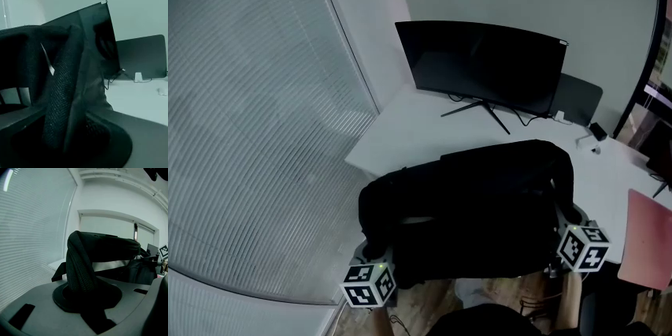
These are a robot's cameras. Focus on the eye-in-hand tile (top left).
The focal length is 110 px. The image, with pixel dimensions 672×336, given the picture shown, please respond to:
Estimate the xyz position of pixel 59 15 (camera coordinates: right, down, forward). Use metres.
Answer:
(-0.234, -0.665, 0.914)

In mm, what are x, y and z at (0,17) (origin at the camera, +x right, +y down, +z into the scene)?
(-717, -533, 657)

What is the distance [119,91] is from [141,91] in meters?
0.12

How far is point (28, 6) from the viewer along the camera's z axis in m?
0.83

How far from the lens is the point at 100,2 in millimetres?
408

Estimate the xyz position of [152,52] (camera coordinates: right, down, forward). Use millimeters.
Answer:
(381, -149, 554)

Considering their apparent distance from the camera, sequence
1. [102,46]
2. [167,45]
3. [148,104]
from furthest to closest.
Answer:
[167,45], [102,46], [148,104]

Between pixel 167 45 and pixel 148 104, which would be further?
pixel 167 45

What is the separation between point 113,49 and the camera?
1.665 ft

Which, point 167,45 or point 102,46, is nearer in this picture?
point 102,46

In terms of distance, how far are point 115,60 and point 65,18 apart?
34.9 centimetres

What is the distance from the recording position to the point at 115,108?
503 mm

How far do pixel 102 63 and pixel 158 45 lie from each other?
31.8cm

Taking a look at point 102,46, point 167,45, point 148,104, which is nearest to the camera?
point 148,104

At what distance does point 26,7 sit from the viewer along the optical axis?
812mm

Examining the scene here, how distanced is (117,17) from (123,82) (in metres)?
0.48

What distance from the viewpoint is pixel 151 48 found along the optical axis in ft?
1.80

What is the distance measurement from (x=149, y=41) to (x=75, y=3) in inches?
27.50

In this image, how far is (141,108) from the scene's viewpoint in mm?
461

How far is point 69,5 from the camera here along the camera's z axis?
0.83 meters

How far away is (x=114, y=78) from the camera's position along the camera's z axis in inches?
29.31

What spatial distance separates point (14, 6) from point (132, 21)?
1046 mm
